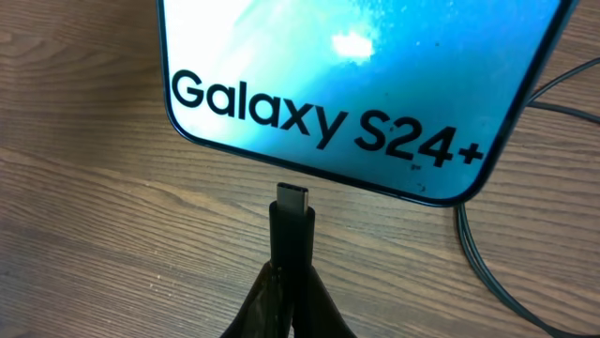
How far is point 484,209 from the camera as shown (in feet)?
0.878

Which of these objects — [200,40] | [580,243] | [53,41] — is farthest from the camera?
[53,41]

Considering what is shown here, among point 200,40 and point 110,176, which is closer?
point 200,40

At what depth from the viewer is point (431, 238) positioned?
26.8 centimetres

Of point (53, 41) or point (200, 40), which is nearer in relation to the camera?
point (200, 40)

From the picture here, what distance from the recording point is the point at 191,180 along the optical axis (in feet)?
0.963

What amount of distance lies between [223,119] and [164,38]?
0.067 feet

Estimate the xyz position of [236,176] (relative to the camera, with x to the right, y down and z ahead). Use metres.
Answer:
(-0.058, 0.009, 0.290)

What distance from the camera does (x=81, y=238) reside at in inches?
11.64

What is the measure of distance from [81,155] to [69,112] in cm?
4.9

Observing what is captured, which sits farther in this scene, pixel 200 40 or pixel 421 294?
pixel 421 294

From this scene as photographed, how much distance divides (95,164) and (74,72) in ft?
0.342

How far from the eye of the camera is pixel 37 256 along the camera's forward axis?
29.7 centimetres

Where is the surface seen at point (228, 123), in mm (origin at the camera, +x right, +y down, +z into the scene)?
(-15, -10, 68)

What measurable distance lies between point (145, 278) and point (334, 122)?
0.959ft

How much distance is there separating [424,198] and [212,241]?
0.252 m

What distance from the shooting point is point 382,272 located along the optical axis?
26.8 centimetres

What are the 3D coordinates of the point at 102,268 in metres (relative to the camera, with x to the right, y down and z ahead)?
(-0.187, 0.097, 0.290)

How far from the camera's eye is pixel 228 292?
0.910ft

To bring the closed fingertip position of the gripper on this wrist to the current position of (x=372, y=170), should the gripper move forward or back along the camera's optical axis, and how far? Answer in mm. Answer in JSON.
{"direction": "back", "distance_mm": 31}

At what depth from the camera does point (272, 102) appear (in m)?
0.063

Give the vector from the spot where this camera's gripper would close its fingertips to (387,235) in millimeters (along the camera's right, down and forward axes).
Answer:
(81, 25, 177)

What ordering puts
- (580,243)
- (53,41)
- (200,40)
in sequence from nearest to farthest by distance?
(200,40) < (580,243) < (53,41)

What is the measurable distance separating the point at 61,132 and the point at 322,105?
35.4cm

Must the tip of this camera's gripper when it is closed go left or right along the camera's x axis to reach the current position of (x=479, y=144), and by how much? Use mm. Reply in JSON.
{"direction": "right", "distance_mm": 35}

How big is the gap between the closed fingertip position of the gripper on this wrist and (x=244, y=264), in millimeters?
198

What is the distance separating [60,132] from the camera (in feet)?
1.023
